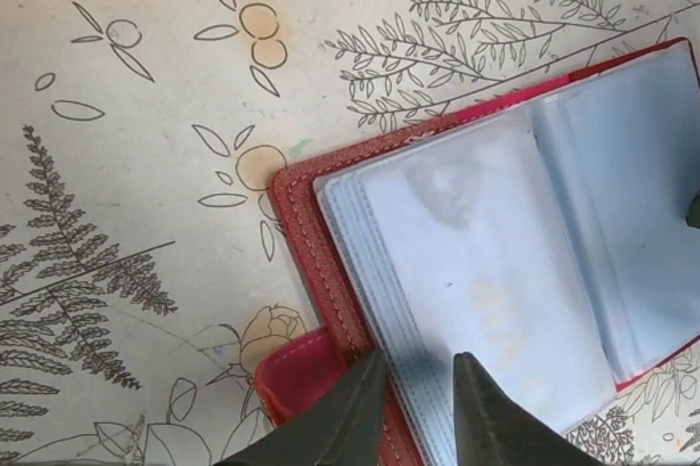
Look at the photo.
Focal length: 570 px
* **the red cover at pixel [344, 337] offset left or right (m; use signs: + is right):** -0.02
